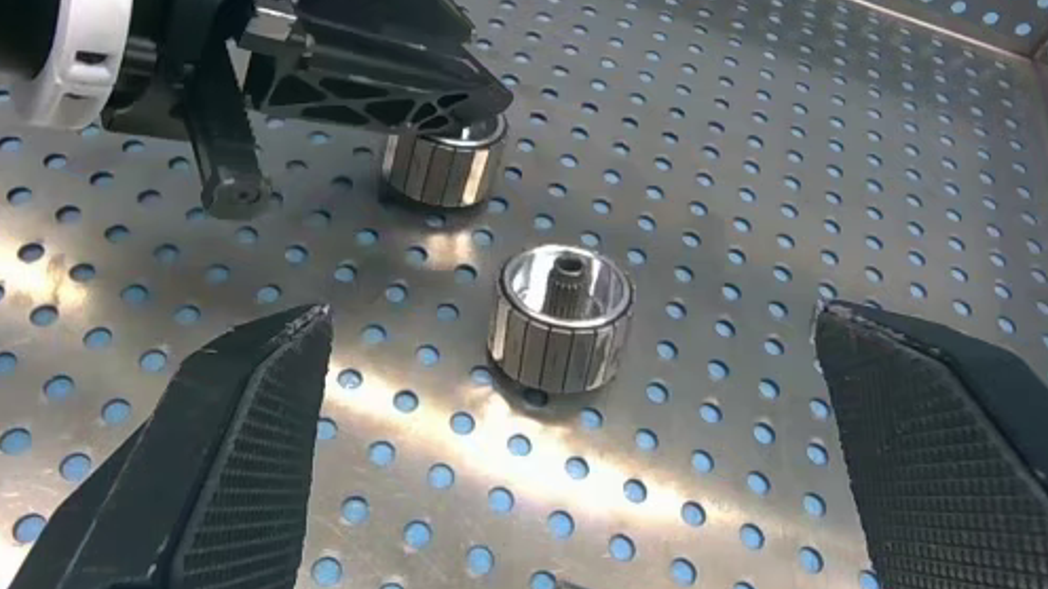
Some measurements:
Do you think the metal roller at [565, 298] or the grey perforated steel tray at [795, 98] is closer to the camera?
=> The metal roller.
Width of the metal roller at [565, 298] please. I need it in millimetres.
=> 34 mm.
